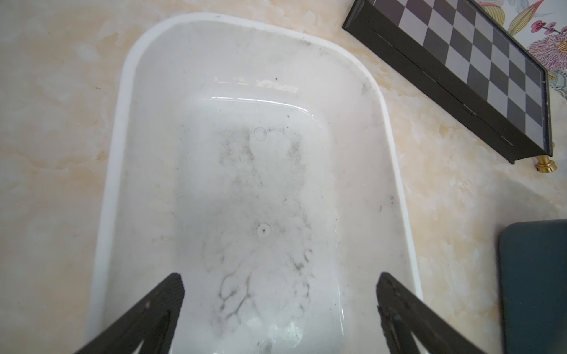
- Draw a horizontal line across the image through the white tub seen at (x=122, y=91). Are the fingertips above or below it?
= below
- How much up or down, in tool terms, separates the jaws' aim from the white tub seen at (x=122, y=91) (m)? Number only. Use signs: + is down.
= -0.078
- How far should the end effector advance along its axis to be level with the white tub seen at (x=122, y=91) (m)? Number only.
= 0.037
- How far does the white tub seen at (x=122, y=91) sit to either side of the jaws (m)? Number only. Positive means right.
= -0.074
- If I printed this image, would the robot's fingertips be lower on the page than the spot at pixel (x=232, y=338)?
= no
